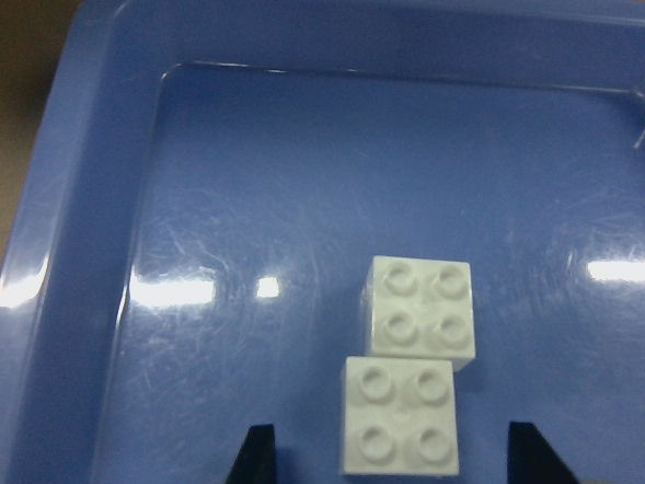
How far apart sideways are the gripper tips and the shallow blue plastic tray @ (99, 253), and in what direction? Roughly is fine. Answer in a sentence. With respect to the gripper tips, the lateral displacement of the shallow blue plastic tray @ (99, 253) is 9 centimetres to the left.
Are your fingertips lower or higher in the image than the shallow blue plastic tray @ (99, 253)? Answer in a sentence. In the image, the fingertips appear lower than the shallow blue plastic tray @ (99, 253).
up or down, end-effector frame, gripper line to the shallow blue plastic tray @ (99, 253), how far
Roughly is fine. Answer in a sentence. In the tool frame, the up-or-down offset from the tool line to the shallow blue plastic tray @ (99, 253) is 6 centimetres up.
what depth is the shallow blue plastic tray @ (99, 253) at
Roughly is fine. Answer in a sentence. From the lens, the shallow blue plastic tray @ (99, 253) is about 16 centimetres away.
